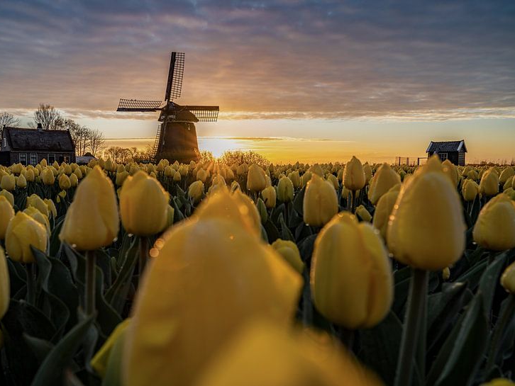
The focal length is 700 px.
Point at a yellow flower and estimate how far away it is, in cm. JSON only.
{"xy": [351, 273], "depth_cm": 45.8}
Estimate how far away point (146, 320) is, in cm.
44.4
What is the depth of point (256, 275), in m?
0.442
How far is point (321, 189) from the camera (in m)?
0.499
